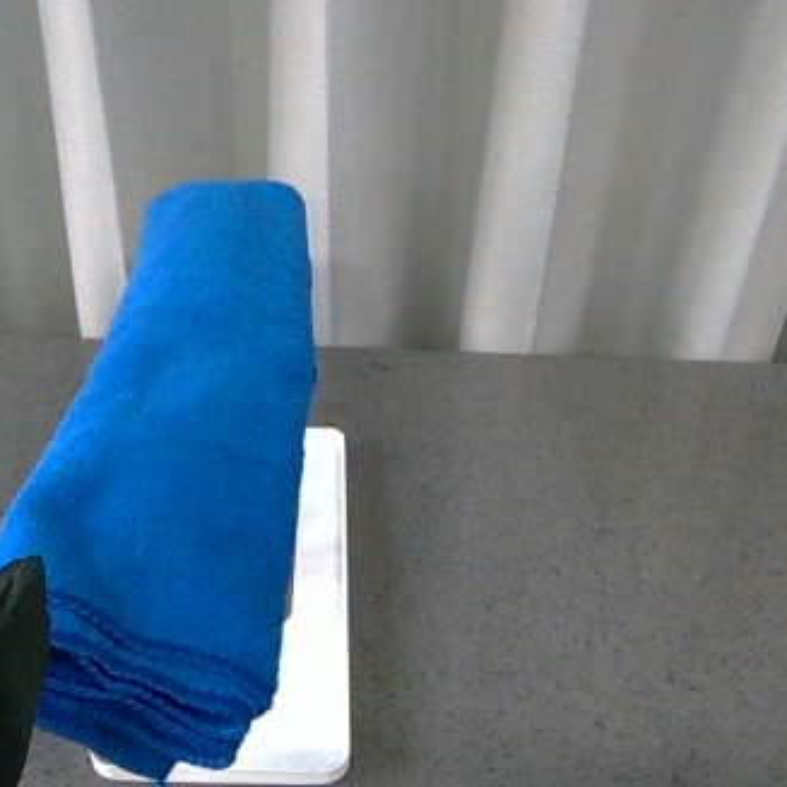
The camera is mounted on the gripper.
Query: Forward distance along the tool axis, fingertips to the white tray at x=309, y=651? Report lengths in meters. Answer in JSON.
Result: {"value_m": 0.256}
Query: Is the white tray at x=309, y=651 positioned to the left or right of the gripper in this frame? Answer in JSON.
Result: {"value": "left"}
